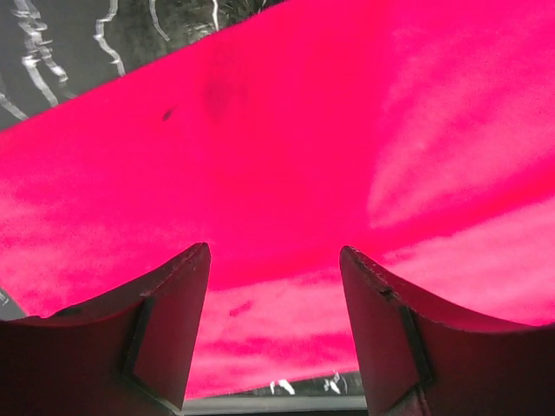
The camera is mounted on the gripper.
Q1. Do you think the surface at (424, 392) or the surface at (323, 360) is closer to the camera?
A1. The surface at (424, 392) and the surface at (323, 360) differ in depth, and the closer of them is the surface at (424, 392).

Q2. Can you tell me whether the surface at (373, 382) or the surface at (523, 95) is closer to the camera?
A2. In the comparison between the surface at (373, 382) and the surface at (523, 95), the closer to the camera is the surface at (373, 382).

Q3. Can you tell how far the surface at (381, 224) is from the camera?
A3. The camera is separated from the surface at (381, 224) by 16.8 centimeters.

